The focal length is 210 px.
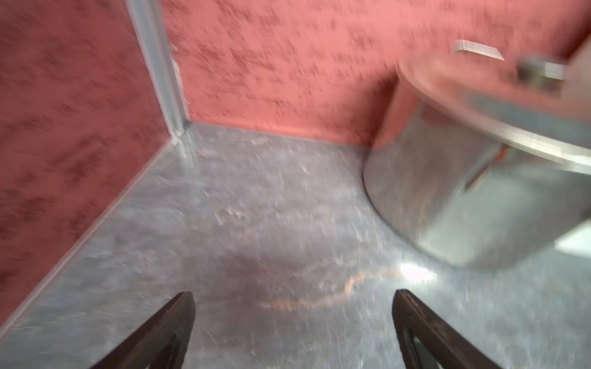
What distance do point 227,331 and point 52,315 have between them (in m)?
0.16

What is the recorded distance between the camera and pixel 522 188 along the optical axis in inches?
7.05

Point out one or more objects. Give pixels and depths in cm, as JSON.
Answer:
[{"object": "pot", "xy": [464, 191], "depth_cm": 20.6}]

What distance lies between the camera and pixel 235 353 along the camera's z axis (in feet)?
0.61

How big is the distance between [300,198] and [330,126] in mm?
200

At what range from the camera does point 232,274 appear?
9.10 inches

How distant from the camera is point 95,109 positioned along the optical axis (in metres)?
0.28

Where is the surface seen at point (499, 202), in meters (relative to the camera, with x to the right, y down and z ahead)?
(0.194, 0.017, 0.195)

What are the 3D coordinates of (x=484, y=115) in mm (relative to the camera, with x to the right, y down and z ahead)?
(162, -54, 175)

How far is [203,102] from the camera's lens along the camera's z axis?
44.3 cm

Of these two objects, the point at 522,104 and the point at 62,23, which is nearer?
the point at 522,104

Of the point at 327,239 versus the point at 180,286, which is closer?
the point at 180,286

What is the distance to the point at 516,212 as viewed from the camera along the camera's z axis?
19.5 centimetres

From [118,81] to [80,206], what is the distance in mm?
178

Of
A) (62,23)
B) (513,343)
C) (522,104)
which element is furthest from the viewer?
(62,23)

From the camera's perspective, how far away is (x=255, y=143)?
405mm

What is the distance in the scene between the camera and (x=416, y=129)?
0.23 metres

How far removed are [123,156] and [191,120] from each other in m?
0.17
